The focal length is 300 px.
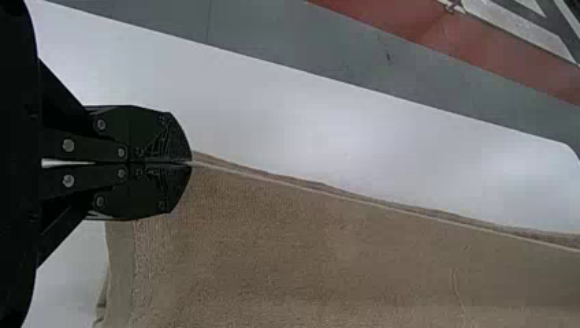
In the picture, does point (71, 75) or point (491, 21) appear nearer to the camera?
point (71, 75)

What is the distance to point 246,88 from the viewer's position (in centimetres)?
38.8

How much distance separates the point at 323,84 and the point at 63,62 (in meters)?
0.322

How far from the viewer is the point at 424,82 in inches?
86.42

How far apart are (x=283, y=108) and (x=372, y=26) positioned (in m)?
2.163

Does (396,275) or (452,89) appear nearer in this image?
(396,275)

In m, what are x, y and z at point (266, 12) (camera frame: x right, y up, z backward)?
(-0.144, 0.899, -1.766)

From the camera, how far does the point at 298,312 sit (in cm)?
28.2

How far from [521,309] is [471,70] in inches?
108.71

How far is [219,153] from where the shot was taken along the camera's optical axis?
0.332 m

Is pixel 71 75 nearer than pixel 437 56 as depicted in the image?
Yes

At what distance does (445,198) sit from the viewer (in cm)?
45.4

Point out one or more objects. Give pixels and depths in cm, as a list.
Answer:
- towel [328,253]: 30.1 cm

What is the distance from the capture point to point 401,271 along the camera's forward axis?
1.094ft

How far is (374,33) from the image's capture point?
219.0 centimetres

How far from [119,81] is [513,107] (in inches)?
127.15

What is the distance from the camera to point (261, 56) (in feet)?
5.221

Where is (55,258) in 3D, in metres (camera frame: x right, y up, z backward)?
(-0.186, -0.076, -0.232)
